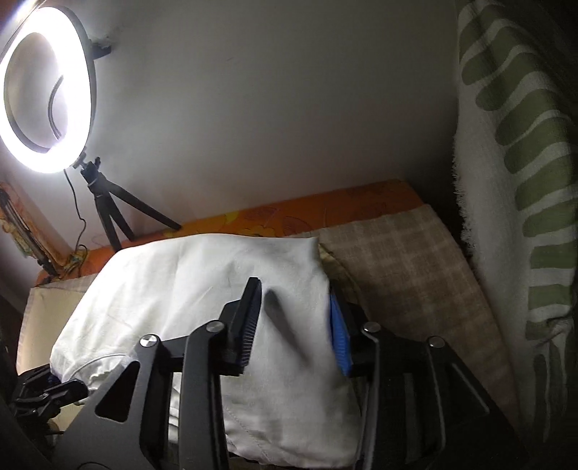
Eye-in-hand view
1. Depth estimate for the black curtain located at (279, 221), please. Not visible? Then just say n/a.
n/a
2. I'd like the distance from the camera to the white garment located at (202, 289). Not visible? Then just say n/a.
160 mm.
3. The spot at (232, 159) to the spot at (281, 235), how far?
141 mm.
